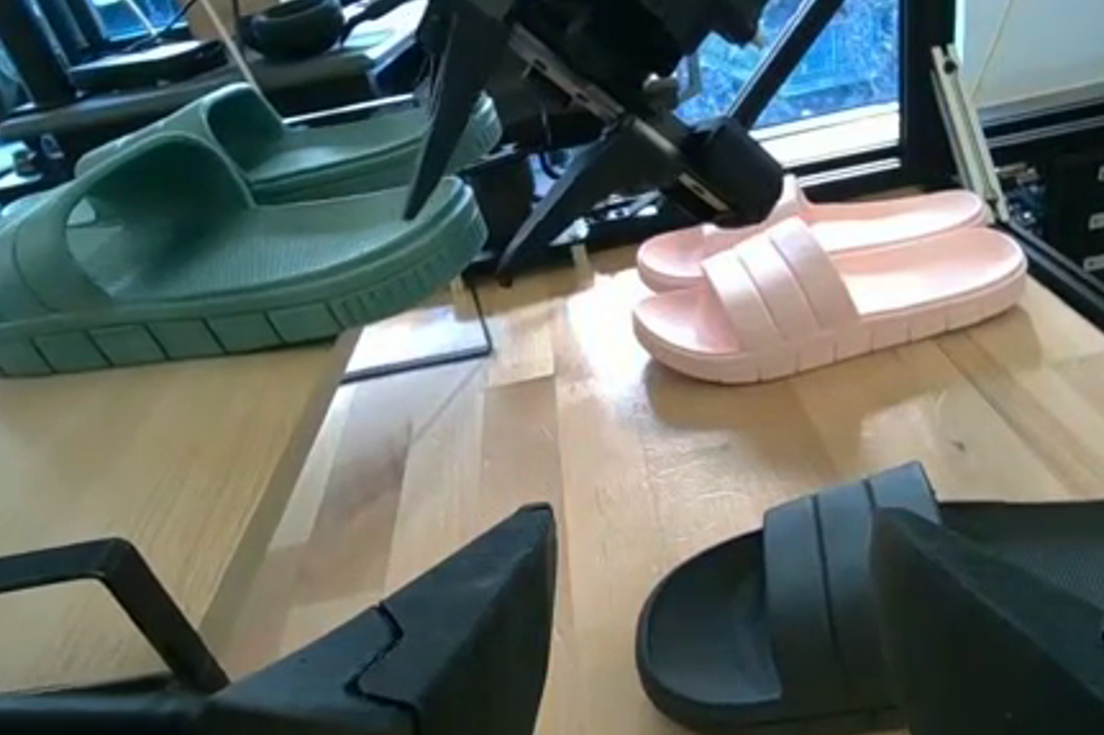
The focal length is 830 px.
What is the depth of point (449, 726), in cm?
6.2
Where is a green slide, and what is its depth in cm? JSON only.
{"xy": [52, 270], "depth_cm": 30.3}
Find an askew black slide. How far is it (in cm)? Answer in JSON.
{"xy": [756, 633], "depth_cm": 31.8}
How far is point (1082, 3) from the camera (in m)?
3.059
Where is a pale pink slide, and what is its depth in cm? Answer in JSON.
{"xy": [792, 308], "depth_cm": 49.6}
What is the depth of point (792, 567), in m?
0.318
